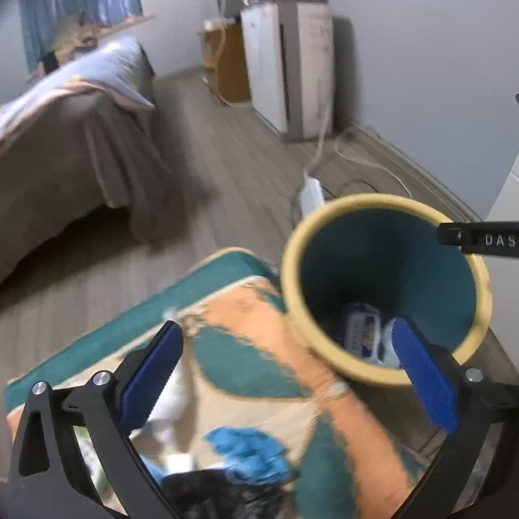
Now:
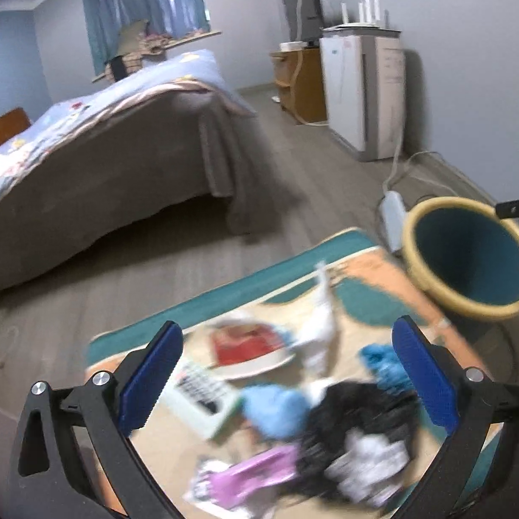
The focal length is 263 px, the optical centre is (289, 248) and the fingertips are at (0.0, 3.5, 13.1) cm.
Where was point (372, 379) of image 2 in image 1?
[225, 467]
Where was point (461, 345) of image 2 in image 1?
[357, 417]
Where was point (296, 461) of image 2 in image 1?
out of view
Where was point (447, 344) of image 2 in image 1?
[335, 421]
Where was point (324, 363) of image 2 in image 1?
[173, 440]
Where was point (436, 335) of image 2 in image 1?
[319, 411]
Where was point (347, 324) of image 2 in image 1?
[204, 390]
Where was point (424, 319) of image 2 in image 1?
[305, 386]
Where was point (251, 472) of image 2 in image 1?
out of view
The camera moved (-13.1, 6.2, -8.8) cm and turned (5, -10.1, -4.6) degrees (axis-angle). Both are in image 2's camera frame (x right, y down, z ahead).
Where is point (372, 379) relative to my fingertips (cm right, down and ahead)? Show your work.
Same point in image 1: (225, 467)
Lens distortion: too large to triangulate
Depth by eye: about 26.0 cm
Right of the camera: about 9.5 cm
Down from the camera: about 14.7 cm
Offset = (right, down, depth) - fingertips = (9.5, 14.7, 26.0) - (0.0, 3.5, 13.1) = (9.5, 11.2, 12.9) cm
Between the fingers? no
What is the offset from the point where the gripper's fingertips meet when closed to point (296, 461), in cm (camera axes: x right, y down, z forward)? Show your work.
Same point in image 1: out of view, so can't triangulate
Depth by eye: about 17.1 cm
Right of the camera: about 0.7 cm
Down from the camera: about 18.4 cm
Offset = (right, down, depth) - fingertips = (0.7, 18.4, 17.1) - (0.0, 3.5, 13.1) = (0.7, 14.9, 4.0) cm
Between the fingers? no
